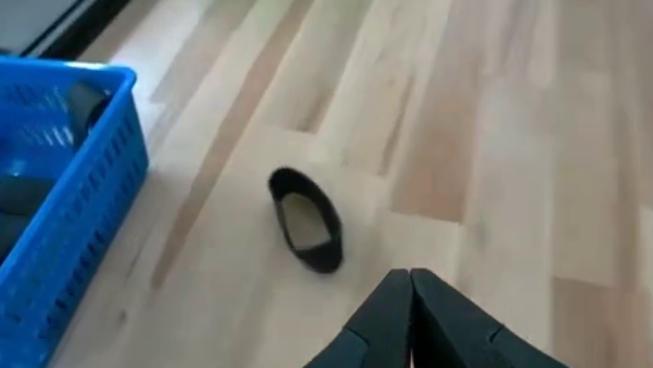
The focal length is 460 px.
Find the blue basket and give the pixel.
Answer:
[13, 222]

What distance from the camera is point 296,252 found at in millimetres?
208

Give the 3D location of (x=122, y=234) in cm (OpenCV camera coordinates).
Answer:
(-10.3, 2.6, 24.3)

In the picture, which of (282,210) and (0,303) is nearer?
(0,303)

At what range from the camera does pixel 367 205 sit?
238mm

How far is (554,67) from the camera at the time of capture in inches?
11.45

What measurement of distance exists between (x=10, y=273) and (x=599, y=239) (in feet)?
0.817

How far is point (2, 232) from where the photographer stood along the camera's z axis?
220 mm

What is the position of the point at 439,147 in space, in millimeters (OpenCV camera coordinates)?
(65, -20, 258)

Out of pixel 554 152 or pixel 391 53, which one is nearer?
pixel 554 152

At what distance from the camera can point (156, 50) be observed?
337mm

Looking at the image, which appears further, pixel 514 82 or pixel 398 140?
pixel 514 82

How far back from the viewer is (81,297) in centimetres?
22.1

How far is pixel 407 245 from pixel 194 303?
0.339 feet

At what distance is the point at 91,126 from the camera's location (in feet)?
0.744

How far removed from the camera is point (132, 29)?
14.02 inches

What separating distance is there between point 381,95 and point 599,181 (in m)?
0.136
